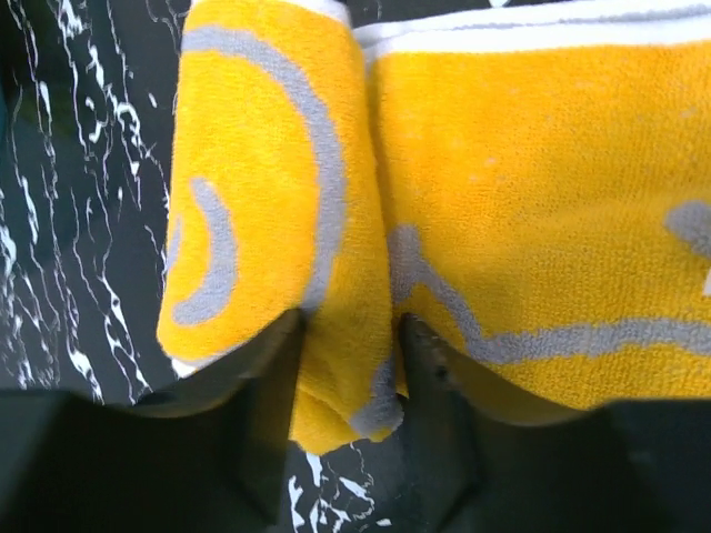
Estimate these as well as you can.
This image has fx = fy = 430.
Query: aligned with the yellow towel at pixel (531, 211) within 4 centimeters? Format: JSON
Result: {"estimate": false}
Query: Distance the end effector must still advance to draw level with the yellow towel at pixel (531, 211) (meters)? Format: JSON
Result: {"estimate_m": 0.009}
